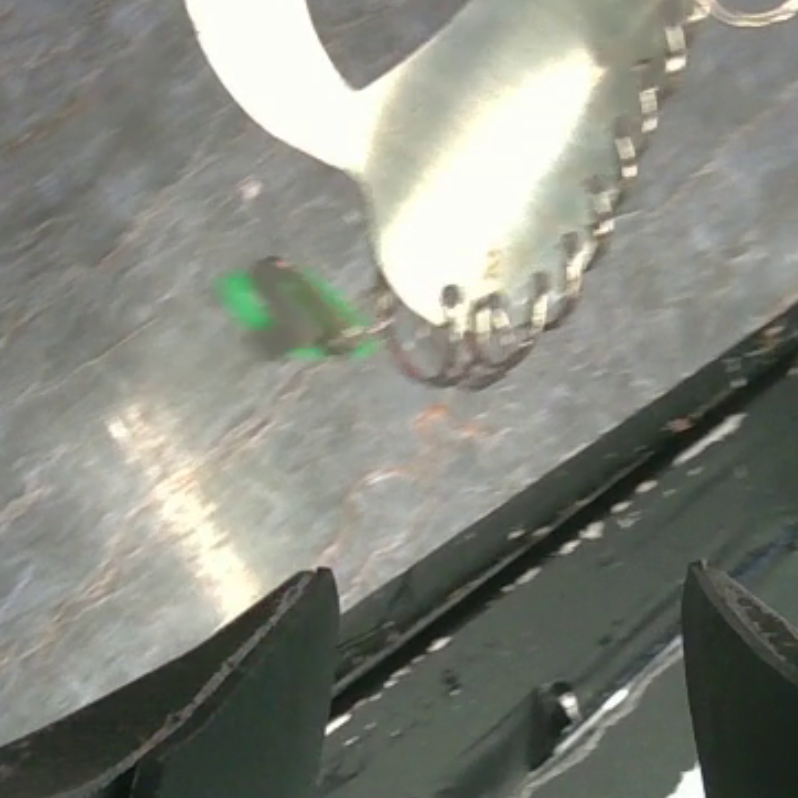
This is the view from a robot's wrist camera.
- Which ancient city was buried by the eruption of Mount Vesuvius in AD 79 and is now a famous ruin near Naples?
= The city was Pompeii.
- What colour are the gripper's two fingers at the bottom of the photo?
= The gripper's fingers are dark grey or black.
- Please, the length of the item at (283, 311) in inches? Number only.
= 1.6
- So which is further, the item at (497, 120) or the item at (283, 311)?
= item at (283, 311)
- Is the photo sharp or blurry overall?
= Somewhat blurry
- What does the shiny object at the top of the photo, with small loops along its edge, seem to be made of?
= Shiny metal
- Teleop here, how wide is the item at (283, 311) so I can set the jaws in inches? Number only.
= 1.1
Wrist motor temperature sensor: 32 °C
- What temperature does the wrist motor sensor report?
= The wrist motor sensor reports 32 °C.
